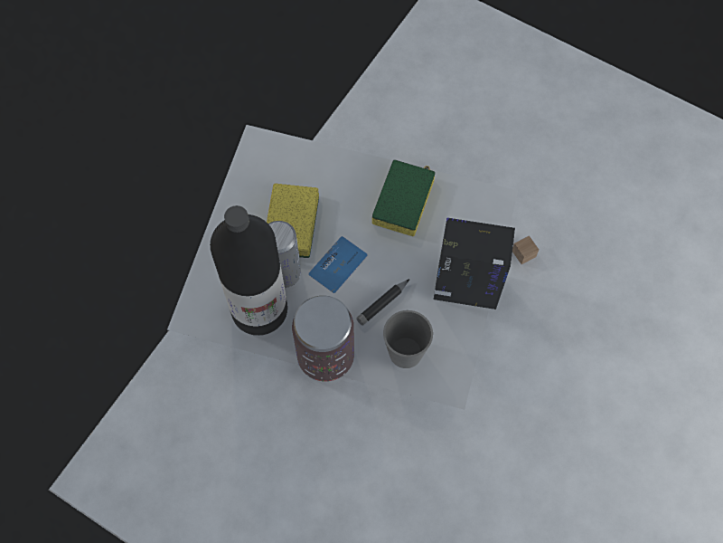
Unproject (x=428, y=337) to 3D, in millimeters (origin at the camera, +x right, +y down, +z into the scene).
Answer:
(98, 96, 1426)

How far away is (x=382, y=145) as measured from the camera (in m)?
1.64

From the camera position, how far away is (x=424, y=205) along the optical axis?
157.0cm

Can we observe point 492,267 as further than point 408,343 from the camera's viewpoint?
No

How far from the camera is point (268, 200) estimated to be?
5.229 feet

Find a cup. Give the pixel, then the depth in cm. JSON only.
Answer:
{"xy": [408, 338], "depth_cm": 149.1}

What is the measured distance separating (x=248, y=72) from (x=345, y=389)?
1.25 metres

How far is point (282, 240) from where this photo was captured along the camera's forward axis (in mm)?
1415

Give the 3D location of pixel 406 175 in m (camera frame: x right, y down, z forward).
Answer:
(0.072, -0.156, 1.580)

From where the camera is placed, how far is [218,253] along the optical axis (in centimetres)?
128.3

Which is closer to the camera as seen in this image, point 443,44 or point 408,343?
point 408,343

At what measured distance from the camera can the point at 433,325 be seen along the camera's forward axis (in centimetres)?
150.4

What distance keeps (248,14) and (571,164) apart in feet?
4.05

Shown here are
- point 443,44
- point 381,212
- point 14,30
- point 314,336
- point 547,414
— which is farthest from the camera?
point 14,30

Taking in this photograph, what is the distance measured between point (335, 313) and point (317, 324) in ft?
0.10

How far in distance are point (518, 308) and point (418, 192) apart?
243mm

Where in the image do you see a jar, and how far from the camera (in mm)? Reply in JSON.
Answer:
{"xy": [323, 338], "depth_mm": 1346}

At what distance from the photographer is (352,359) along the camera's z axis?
1.46m

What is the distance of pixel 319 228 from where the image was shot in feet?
5.16
